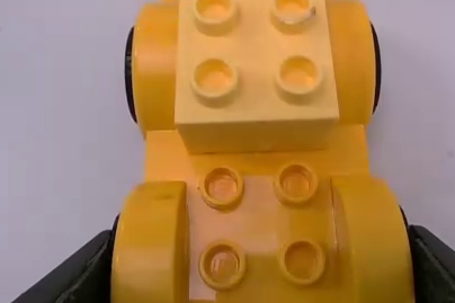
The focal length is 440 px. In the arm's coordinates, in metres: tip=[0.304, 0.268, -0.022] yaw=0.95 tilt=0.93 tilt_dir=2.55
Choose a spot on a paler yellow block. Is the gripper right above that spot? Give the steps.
Paler yellow block: pixel (256, 60)
Where the gripper would land: (264, 255)
Gap right in the image ≈ -0.001 m
Gap up in the image ≈ 0.035 m
Image right, in the arm's axes = (cos(yaw), sin(yaw)) = (cos(0.95), sin(0.95)) = (0.582, 0.813)
Image up, in the arm's axes = (-sin(yaw), cos(yaw)) = (-0.813, 0.582)
Move = gap right · image right + gap up · image up = -0.001 · (0.582, 0.813) + 0.035 · (-0.813, 0.582) = (-0.029, 0.020) m
Goal = tip + move = (0.304, 0.268) + (-0.029, 0.020) = (0.275, 0.288) m
Length of the move = √((-0.029)² + 0.020²) = 0.035 m
Lined up (within 0.02 m)? 0.035 ≥ 0.02, so no
